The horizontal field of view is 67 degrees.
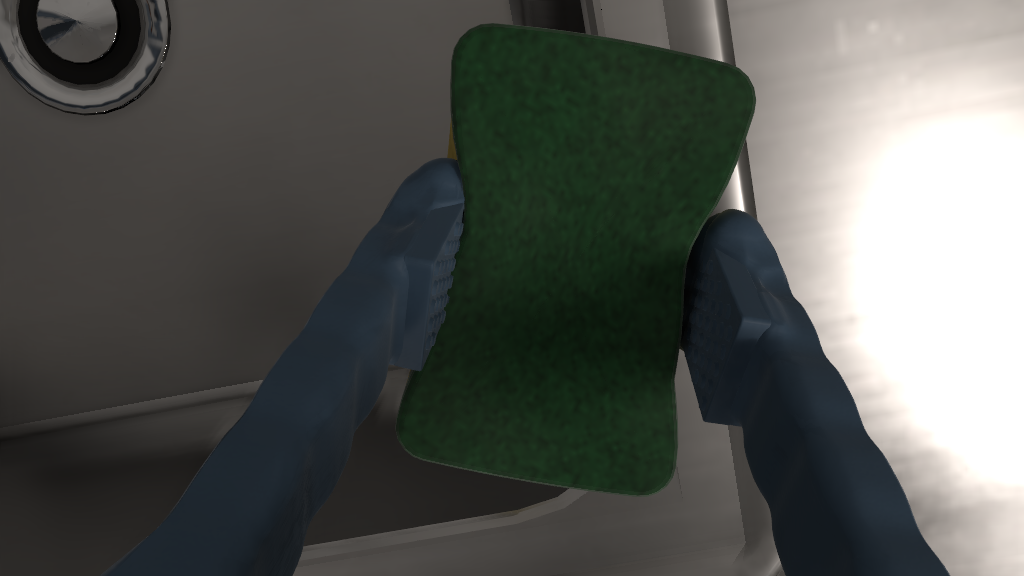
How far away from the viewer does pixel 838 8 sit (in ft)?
0.707

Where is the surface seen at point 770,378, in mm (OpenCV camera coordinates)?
(44, 16, 133)

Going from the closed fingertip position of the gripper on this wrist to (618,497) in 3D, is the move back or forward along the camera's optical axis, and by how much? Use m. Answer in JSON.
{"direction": "forward", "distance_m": 0.063}

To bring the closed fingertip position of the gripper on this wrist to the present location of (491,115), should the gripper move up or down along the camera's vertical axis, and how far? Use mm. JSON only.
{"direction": "up", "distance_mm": 27}

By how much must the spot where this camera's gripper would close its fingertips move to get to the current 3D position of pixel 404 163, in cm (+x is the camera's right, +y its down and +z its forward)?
(-7.0, -5.5, 21.8)

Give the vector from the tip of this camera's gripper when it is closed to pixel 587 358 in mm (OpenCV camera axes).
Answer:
(1, 23, -9)

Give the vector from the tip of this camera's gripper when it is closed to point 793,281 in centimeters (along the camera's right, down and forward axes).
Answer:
(6.8, 0.6, 5.3)

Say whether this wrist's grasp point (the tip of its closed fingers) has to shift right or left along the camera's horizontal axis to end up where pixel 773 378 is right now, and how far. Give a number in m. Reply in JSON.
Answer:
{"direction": "right", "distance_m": 0.029}

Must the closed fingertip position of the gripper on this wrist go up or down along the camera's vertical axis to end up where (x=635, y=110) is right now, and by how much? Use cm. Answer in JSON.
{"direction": "up", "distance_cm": 2.8}

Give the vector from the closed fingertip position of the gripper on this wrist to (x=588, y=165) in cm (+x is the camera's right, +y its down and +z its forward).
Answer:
(0.1, -1.7, -1.6)

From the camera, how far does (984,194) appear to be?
0.732ft

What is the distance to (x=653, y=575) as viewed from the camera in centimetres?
24.2

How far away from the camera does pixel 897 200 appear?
224 millimetres

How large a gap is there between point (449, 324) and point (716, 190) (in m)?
0.062

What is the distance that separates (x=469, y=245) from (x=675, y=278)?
0.044 meters

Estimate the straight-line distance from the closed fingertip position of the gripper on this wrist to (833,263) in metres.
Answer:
0.095

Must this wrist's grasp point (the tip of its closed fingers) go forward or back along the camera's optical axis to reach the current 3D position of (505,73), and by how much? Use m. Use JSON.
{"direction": "back", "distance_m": 0.019}

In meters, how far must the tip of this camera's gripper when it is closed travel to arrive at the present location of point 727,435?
0.094

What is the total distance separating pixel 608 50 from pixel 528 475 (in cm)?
9.3

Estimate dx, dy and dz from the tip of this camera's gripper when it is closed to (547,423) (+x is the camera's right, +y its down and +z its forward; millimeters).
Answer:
(-7, 38, -6)
